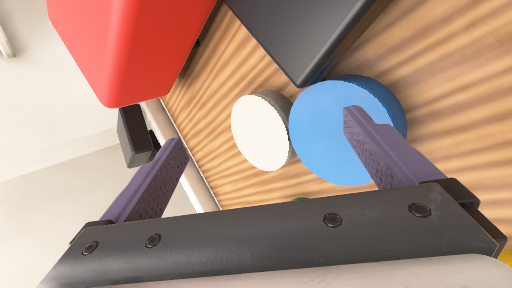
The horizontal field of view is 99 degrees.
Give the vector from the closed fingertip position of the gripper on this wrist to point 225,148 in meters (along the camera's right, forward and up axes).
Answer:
(-0.064, 0.289, -0.015)

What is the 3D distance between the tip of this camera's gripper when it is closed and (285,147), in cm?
12.5

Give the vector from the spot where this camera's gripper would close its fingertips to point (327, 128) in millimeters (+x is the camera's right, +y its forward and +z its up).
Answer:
(69, 68, 9)

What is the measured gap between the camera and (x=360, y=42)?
0.666 feet

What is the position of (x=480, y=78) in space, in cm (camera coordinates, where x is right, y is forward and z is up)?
(16.0, 15.7, 4.7)

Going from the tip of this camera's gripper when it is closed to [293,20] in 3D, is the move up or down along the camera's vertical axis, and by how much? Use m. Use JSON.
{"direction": "up", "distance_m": 0.102}

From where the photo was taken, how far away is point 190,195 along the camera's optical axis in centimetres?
54.8

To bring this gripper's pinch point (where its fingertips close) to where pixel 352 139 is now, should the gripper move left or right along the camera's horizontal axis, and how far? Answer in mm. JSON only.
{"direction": "right", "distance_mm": 54}

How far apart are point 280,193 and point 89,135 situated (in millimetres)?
678

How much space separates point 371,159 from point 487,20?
0.454 feet

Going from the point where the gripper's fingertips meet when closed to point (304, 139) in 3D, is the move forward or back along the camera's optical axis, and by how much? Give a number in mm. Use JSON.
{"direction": "forward", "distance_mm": 94}

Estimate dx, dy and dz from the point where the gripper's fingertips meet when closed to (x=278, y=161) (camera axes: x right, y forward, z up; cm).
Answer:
(2.7, 13.9, -2.9)

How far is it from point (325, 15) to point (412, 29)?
7.0 centimetres

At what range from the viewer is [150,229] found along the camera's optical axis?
6.8 cm

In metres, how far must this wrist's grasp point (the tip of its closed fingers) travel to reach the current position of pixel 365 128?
0.066

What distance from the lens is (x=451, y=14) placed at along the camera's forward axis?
0.512 ft

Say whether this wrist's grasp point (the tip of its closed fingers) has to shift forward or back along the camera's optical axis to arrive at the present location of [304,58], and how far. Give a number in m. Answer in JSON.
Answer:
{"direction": "forward", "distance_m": 0.046}

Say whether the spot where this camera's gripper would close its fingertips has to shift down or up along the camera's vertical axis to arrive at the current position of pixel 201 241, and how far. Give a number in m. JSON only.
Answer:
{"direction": "down", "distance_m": 0.033}

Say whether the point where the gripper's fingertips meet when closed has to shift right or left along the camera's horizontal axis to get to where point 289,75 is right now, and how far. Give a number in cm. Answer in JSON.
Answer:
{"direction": "right", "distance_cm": 3.0}

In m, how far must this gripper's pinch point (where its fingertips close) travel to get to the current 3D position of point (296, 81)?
0.090
